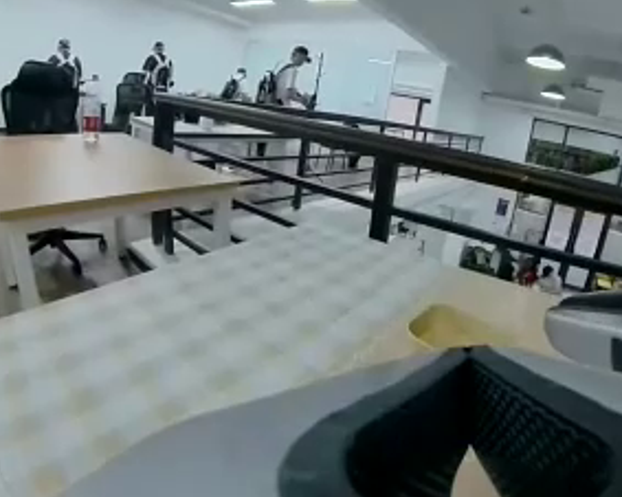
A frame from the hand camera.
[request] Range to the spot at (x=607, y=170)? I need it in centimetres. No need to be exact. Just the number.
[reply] 434
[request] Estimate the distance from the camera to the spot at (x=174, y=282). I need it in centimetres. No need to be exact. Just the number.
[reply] 62
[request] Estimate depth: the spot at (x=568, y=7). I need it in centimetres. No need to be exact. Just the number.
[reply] 290
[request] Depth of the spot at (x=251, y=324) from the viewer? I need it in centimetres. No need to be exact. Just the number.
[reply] 54
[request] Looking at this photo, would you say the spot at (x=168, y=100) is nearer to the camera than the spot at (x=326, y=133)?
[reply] No.
